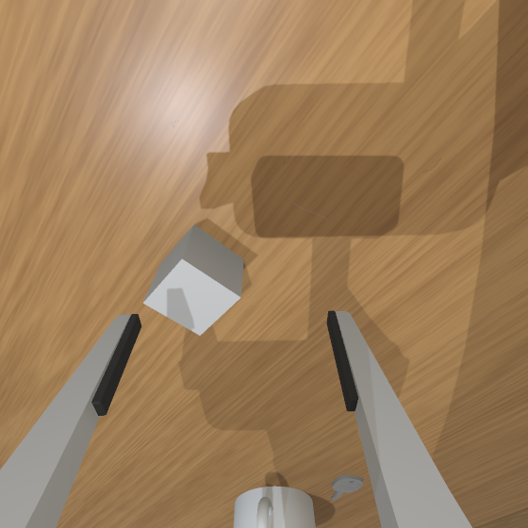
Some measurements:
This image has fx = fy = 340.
The straight-line distance between the gripper tips and the key is 30.5 cm.
Straight-line range from the fingertips to the block: 4.9 cm.
The spot at pixel x=6, y=405 sits 25.4 cm from the gripper's fingertips.
